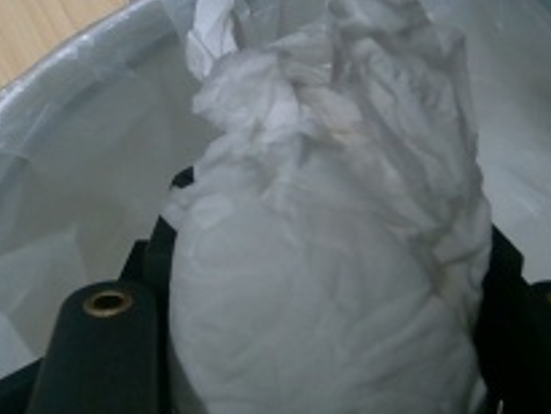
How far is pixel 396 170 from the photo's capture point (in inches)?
3.16

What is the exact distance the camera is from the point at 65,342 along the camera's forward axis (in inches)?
2.54

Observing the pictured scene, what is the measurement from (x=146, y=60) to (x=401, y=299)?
0.116 metres

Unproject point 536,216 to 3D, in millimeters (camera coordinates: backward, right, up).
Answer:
(-231, 101, -3)

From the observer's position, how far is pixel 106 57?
15.3cm

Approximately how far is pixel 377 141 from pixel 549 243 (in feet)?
0.569

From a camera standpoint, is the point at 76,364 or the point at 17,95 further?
the point at 17,95

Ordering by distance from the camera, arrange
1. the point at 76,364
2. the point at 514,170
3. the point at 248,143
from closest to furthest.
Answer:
the point at 76,364 → the point at 248,143 → the point at 514,170

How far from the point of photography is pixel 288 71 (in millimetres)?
90

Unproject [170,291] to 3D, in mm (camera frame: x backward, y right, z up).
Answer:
(-77, -14, -11)

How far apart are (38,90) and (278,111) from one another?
0.277 ft

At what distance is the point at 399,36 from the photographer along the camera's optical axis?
0.299 ft

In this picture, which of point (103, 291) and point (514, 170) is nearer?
point (103, 291)

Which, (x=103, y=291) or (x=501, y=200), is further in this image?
(x=501, y=200)

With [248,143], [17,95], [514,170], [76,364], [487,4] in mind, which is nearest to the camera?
[76,364]

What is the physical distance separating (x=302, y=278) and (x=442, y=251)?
0.067 feet

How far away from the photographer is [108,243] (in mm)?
193

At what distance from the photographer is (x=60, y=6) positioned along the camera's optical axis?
42.6 cm

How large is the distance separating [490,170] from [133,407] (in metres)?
0.203

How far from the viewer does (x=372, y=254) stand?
7.4cm

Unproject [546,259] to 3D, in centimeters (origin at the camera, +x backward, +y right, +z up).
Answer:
(-23.0, 10.4, -2.0)

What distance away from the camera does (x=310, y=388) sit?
0.068 meters

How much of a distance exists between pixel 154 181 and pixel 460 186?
0.444ft
